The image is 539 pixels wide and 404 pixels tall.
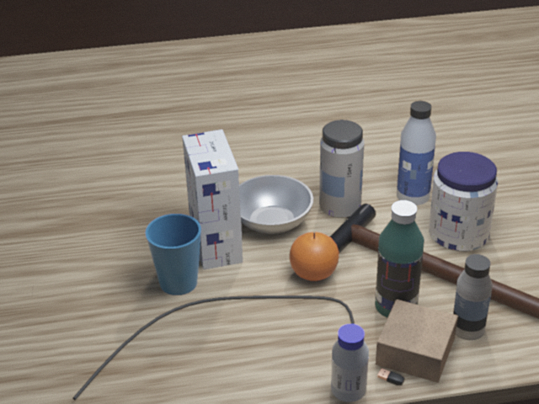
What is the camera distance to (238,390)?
1.121 metres

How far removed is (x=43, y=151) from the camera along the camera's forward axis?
1.542 meters

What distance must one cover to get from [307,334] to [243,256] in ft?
0.583

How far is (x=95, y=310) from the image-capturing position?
4.063ft

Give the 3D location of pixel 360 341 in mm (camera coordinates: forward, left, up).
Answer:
(1058, -103, -157)

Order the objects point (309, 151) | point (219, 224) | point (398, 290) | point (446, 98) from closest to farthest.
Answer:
point (398, 290) → point (219, 224) → point (309, 151) → point (446, 98)

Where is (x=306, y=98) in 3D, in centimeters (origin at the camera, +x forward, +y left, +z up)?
(165.9, -6.5, 18.3)

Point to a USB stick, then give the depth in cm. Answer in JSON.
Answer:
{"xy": [391, 377], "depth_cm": 112.1}

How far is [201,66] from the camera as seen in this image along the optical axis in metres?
1.760

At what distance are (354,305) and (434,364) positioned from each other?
162 millimetres

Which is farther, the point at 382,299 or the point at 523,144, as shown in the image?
the point at 523,144

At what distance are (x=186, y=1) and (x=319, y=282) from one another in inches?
104.99

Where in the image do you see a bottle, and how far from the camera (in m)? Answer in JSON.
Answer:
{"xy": [349, 364], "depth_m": 1.066}

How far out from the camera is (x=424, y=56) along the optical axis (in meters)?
1.773

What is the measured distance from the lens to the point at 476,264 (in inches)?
44.31

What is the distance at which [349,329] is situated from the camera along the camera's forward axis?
3.510 feet

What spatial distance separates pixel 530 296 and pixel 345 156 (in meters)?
0.314

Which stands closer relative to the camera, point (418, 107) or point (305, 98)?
point (418, 107)

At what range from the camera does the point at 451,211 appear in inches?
50.22
